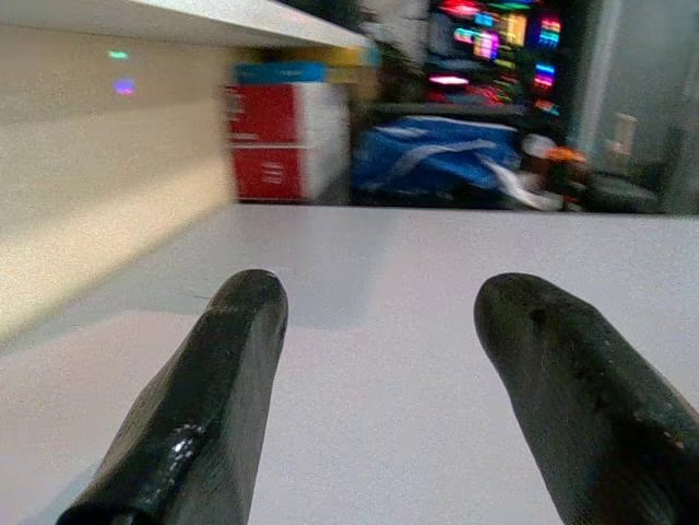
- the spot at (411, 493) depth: 235 millimetres
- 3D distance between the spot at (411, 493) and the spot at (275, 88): 693 millimetres
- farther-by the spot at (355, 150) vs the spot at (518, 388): 944 millimetres
